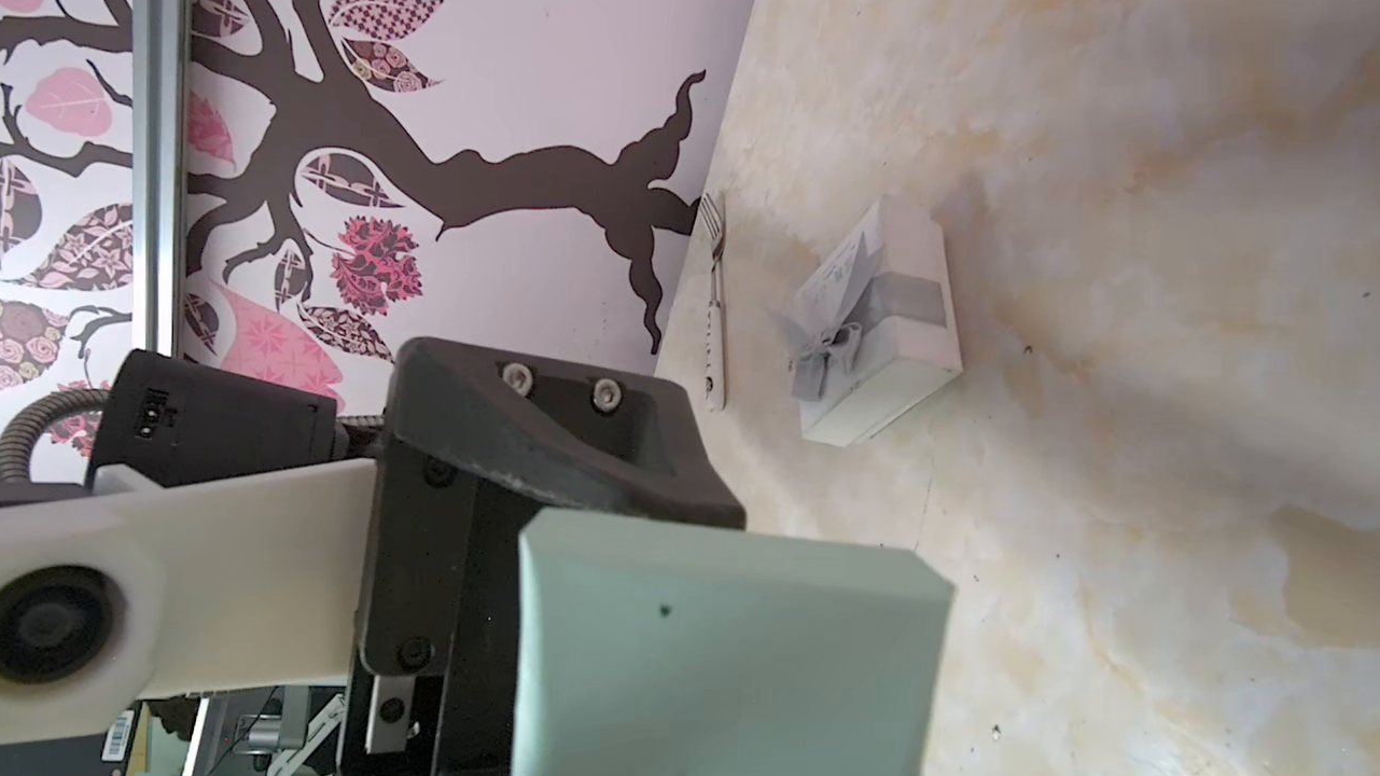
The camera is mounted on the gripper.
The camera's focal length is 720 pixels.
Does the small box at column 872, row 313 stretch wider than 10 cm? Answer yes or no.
no
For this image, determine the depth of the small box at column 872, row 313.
28.9 cm
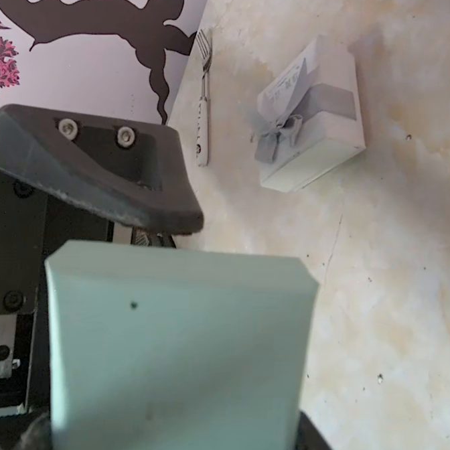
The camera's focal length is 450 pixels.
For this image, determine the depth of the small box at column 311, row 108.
28.4 cm
